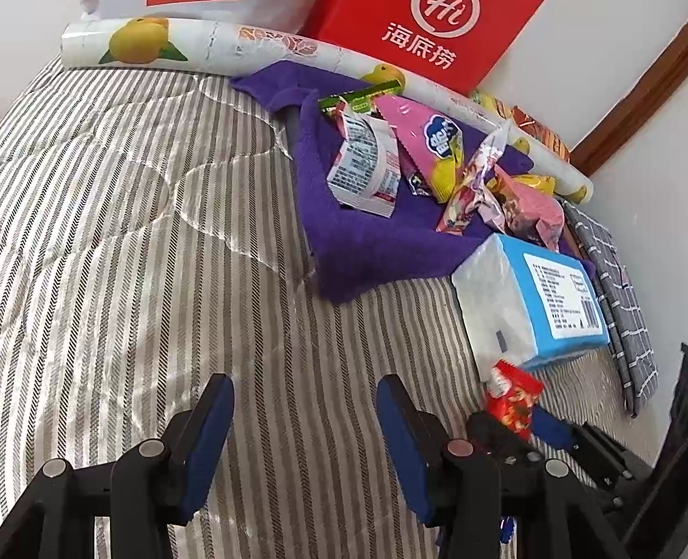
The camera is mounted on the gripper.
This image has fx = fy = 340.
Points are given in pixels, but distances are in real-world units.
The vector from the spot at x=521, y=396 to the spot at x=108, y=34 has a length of 0.427 m.
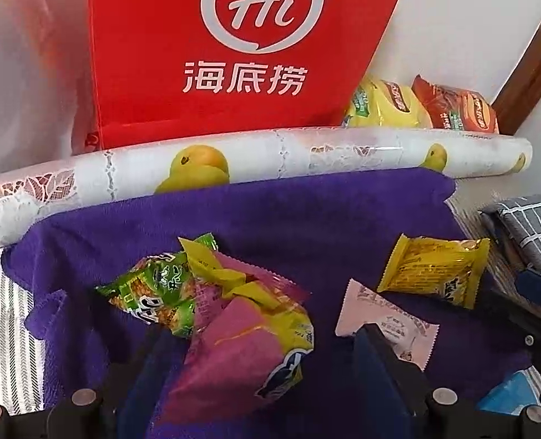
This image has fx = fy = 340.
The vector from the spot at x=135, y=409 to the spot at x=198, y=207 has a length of 0.169 m.
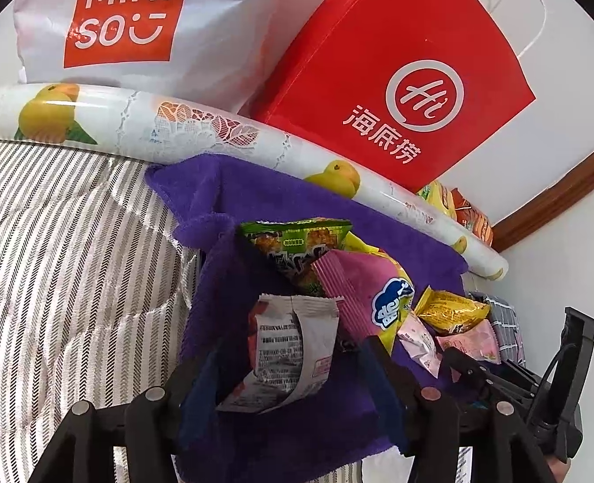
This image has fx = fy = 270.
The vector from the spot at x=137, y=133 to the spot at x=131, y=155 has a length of 0.024 m.
